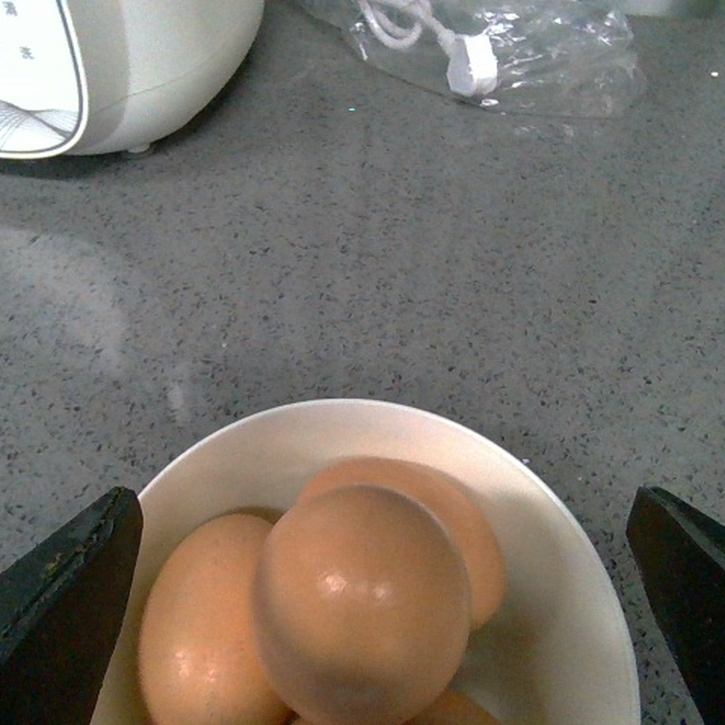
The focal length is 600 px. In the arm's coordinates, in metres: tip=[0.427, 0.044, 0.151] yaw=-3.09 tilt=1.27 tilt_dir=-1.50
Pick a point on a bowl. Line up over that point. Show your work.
Bowl: pixel (550, 546)
Going straight down, the gripper lands at: (370, 504)
Gap right in the picture ≈ 0.044 m
Gap up in the picture ≈ 0.014 m, after correcting for the viewing angle (in raw pixels, the point is below the landing spot)
Picture right, in the arm's axes = (cos(yaw), sin(yaw)) = (cos(-3.09), sin(-3.09)) = (-0.999, -0.052)
Picture up, in the arm's axes = (-sin(yaw), cos(yaw)) = (0.052, -0.999)
Move = gap right × picture right + gap up × picture up = 0.044 × (-0.999, -0.052) + 0.014 × (0.052, -0.999) = (-0.043, -0.016) m
New position = tip + move = (0.427, 0.044) + (-0.043, -0.016) = (0.384, 0.028) m
Length of the move = √((-0.043)² + (-0.016)²) = 0.046 m
Lined up to begin with (within 0.02 m)? 0.046 ≥ 0.02, so no
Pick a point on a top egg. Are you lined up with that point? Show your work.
Top egg: pixel (361, 603)
Going straight down, the gripper lands at: (370, 504)
Gap right in the picture ≈ -0.002 m
Gap up in the picture ≈ -0.015 m
Picture right, in the arm's axes = (cos(yaw), sin(yaw)) = (cos(-3.09), sin(-3.09)) = (-0.999, -0.052)
Picture up, in the arm's axes = (-sin(yaw), cos(yaw)) = (0.052, -0.999)
Move = gap right × picture right + gap up × picture up = -0.002 × (-0.999, -0.052) + (-0.015) × (0.052, -0.999) = (0.001, 0.015) m
New position = tip + move = (0.427, 0.044) + (0.001, 0.015) = (0.428, 0.059) m
Length of the move = √(0.001² + 0.015²) = 0.015 m
Lined up (within 0.02 m)? 0.015 < 0.02, so yes
